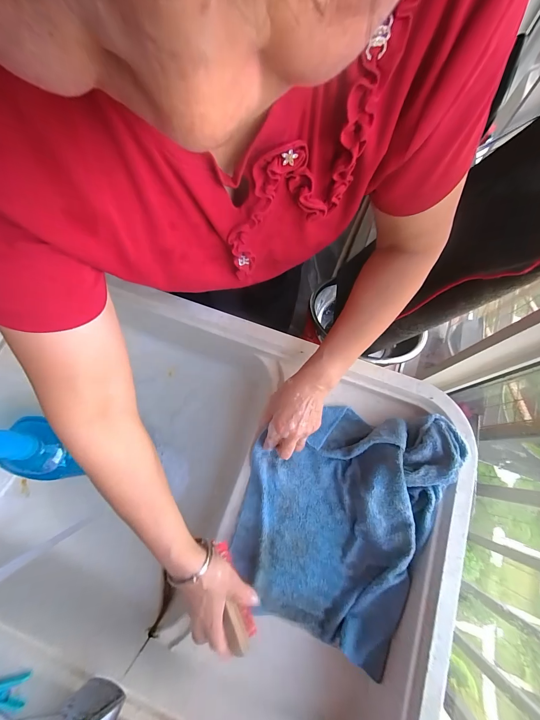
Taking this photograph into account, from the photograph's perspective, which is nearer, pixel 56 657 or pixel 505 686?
pixel 56 657

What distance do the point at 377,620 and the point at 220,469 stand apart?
34.3cm

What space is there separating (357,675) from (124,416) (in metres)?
0.521

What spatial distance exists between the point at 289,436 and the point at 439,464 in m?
0.210

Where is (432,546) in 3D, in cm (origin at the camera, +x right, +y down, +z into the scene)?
(22.2, 25.6, 39.2)

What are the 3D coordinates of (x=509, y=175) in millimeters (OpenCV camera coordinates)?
(442, -341, 528)

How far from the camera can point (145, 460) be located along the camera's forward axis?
312 mm

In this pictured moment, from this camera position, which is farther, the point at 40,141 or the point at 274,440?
the point at 274,440

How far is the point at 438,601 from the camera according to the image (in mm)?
369

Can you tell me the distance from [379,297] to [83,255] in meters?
0.301

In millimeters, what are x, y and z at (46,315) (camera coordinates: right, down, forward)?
(-164, -32, 210)

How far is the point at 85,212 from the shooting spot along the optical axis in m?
0.186

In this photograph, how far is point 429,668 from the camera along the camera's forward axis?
13.72 inches

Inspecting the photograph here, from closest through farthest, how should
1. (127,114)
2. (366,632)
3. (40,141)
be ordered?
(40,141)
(127,114)
(366,632)

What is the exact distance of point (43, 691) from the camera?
33.8 cm

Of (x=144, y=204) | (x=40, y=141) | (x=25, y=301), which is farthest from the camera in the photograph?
(x=144, y=204)

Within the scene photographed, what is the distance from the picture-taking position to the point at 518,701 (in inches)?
18.53

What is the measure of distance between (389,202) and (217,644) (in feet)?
1.792

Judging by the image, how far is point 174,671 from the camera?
1.291 ft

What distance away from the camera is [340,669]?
44.3 cm

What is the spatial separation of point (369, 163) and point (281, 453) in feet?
1.161

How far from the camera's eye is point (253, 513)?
1.476ft
